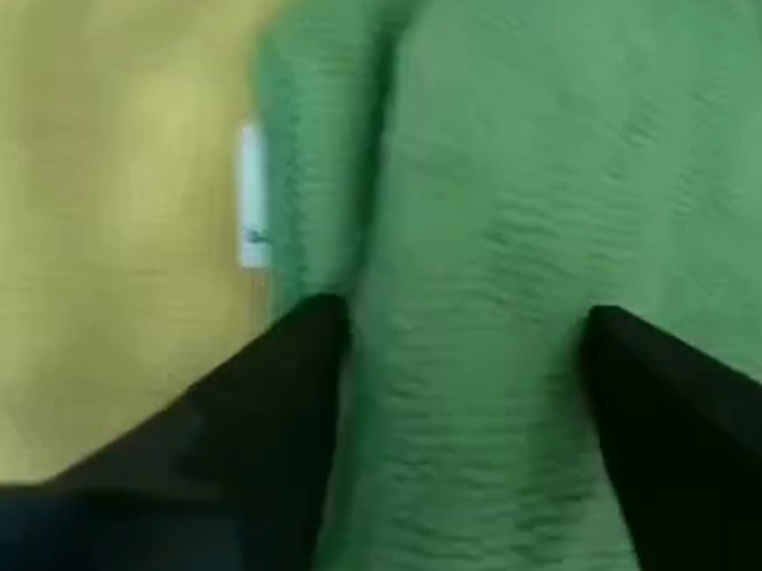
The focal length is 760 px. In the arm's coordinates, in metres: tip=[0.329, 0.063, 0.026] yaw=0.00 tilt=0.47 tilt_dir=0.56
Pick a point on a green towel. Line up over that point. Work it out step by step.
Green towel: at (466, 358)
Spot straight below the gripper: (466, 327)
Gap right in the picture ≈ -0.006 m
Gap up in the picture ≈ 0.000 m
Picture right, in the arm's axes = (cos(yaw), sin(yaw)) = (cos(0.00), sin(0.00)) = (1.000, 0.000)
Picture up, in the arm's axes = (-sin(yaw), cos(yaw)) = (0.000, 1.000)
Move = gap right · picture right + gap up · picture up = -0.006 · (1.000, 0.000) + 0.000 · (0.000, 1.000) = (-0.006, 0.000) m
Target = tip + move = (0.329, 0.063) + (-0.006, 0.000) = (0.323, 0.063) m
Distance to move = √((-0.006)² + 0.000²) = 0.006 m
Already lined up (within 0.02 m)? 0.006 < 0.02, so yes
